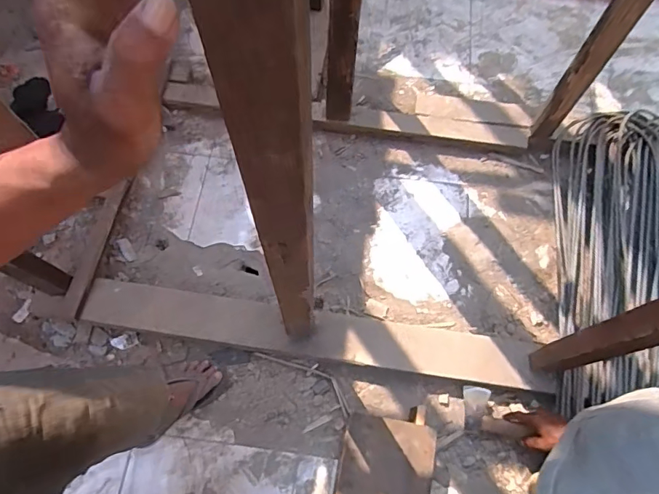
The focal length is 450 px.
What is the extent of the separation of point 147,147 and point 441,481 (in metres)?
1.08

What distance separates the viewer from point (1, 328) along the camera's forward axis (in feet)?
3.98

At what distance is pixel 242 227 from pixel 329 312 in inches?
14.35

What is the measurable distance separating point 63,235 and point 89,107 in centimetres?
125.0

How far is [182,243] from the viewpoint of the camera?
131.9cm

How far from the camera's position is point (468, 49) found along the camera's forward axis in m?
1.54

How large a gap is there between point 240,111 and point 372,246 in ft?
3.14

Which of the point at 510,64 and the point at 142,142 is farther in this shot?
the point at 510,64

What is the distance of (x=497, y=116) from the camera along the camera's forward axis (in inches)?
54.13

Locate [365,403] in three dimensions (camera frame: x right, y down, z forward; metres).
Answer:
(0.090, 0.393, 1.140)

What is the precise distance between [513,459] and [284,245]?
865mm

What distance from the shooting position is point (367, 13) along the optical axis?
1.58m

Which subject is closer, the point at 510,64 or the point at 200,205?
the point at 200,205

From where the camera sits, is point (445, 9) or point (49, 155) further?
point (445, 9)

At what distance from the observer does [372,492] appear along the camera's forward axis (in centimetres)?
93.4

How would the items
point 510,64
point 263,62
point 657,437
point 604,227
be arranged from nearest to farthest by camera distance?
point 263,62, point 657,437, point 604,227, point 510,64

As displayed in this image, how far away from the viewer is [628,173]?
4.072 ft

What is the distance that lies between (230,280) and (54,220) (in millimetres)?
976

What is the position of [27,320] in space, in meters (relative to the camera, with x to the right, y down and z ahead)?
(-0.807, 0.195, 1.213)

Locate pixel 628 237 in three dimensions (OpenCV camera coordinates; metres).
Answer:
(0.784, -0.026, 1.190)

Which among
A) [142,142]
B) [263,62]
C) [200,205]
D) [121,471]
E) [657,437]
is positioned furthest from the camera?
[200,205]

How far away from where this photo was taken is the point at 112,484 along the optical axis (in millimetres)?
1061

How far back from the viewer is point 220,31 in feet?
0.98
